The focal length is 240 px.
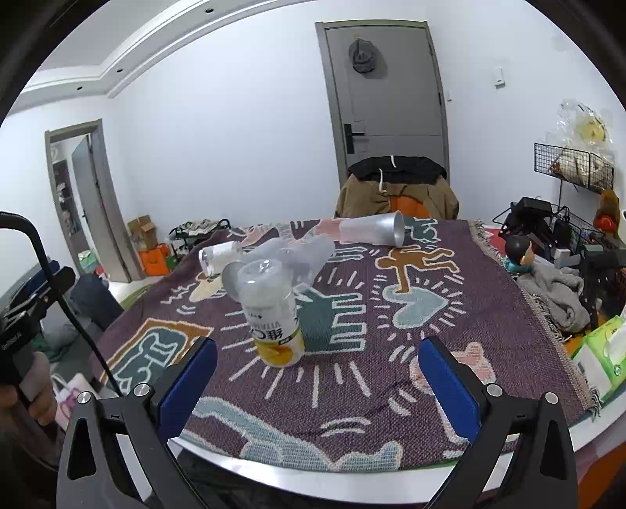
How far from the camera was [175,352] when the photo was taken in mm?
320

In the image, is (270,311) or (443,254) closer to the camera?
(270,311)

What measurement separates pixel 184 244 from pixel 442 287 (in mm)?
2266

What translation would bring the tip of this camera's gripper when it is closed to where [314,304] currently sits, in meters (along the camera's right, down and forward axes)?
(-0.004, 0.019, 0.266)

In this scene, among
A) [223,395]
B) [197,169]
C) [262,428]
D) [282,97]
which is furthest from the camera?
[197,169]

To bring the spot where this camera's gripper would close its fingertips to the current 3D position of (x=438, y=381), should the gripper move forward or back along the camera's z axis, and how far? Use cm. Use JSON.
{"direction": "back", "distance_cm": 4.6}

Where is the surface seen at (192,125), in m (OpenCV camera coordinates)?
(-1.081, -1.256, 1.628)

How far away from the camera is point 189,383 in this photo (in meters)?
0.077

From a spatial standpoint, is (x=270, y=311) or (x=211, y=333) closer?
(x=270, y=311)

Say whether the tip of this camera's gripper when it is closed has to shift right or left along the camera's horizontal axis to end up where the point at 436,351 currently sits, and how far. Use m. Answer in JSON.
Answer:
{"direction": "right", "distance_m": 0.050}

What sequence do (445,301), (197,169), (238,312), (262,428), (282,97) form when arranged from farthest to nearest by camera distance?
1. (197,169)
2. (282,97)
3. (238,312)
4. (445,301)
5. (262,428)

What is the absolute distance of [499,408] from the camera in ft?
0.164

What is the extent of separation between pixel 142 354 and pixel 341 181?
5.628 feet

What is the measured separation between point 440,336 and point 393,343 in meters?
0.069

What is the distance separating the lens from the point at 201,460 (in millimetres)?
176

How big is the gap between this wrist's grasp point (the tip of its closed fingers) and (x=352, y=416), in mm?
147

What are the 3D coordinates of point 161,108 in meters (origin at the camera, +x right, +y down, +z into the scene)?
(-1.465, -1.522, 1.538)

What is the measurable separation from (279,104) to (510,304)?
1866 millimetres

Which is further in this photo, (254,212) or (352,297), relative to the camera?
(254,212)

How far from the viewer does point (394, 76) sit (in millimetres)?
1252

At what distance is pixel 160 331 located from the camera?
1.211 feet

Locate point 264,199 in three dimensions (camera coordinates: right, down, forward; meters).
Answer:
(-0.429, -0.581, 1.906)

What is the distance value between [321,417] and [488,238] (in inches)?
22.85

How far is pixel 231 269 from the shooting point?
39.6 centimetres

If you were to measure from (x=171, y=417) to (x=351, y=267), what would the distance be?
44.5 centimetres

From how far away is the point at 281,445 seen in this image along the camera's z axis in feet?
0.629

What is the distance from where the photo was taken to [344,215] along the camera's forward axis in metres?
1.173
